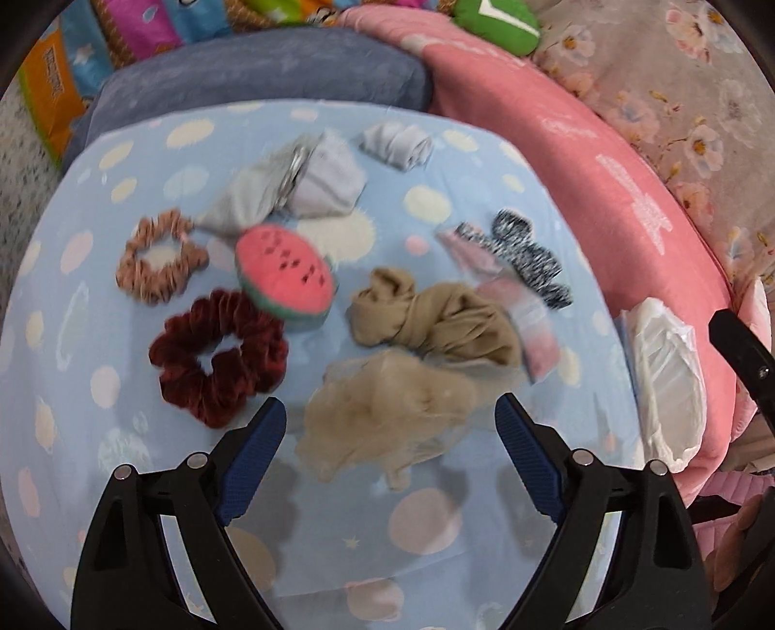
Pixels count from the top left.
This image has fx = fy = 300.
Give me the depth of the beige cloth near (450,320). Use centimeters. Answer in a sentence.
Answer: From the lens, the beige cloth near (450,320) is about 16.4 centimeters away.
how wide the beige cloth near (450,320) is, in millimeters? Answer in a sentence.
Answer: The beige cloth near (450,320) measures 41 millimeters across.
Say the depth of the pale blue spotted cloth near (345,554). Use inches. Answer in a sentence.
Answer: Seen from the camera, the pale blue spotted cloth near (345,554) lies at a depth of 5.1 inches.
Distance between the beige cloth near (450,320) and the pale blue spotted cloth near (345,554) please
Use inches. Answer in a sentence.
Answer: The pale blue spotted cloth near (345,554) lies at a distance from the beige cloth near (450,320) of about 6.0 inches.
